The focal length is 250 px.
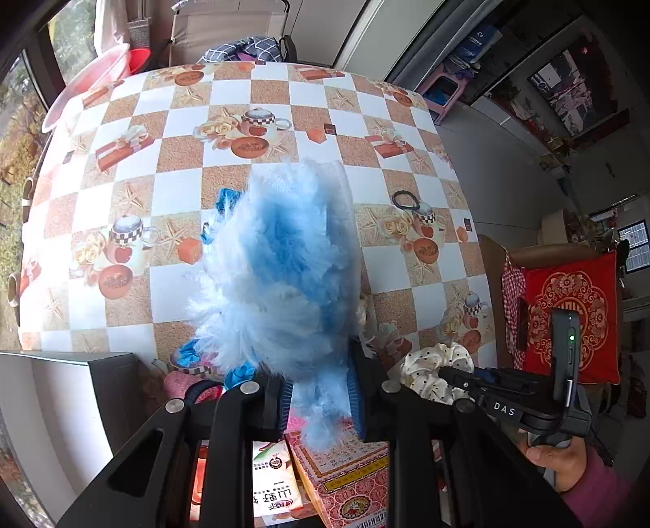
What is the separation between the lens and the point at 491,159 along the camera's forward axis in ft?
5.056

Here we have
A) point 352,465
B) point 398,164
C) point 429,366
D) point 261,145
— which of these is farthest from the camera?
point 398,164

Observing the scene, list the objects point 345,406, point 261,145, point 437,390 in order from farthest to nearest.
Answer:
1. point 261,145
2. point 437,390
3. point 345,406

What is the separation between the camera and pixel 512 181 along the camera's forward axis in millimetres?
1614

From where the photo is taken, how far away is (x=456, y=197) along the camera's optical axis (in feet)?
1.336

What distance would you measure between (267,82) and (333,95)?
0.120 meters

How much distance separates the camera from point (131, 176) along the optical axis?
241 mm

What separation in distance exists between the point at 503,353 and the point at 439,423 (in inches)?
26.80

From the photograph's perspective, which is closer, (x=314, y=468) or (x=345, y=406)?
(x=345, y=406)

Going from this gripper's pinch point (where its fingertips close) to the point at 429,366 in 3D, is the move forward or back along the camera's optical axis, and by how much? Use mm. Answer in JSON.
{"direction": "forward", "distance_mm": 102}

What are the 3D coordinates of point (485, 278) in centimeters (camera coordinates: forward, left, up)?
(39.3, -31.2, -0.1)

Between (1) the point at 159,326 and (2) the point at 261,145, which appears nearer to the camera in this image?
(1) the point at 159,326

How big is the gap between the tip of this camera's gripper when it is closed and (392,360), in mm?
214

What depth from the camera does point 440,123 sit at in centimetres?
137.7

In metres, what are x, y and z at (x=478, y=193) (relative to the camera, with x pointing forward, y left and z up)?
(1.344, -1.061, 0.553)

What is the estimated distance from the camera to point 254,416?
0.070 metres

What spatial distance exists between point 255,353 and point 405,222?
1.084 feet

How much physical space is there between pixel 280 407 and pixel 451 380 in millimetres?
212

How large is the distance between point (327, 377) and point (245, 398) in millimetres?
41

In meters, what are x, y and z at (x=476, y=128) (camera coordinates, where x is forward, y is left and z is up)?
(1.580, -1.390, 1.310)

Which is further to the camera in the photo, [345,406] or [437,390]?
[437,390]

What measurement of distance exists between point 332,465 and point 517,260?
0.820 meters

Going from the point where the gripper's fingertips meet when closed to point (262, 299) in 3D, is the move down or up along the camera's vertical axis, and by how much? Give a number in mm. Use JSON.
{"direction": "up", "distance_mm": 28}

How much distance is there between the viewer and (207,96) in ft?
0.954

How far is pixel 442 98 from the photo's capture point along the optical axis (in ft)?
3.803

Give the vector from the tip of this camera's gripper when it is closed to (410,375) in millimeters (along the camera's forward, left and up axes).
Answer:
(103, -96, -67)

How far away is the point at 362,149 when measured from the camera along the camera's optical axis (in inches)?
14.07
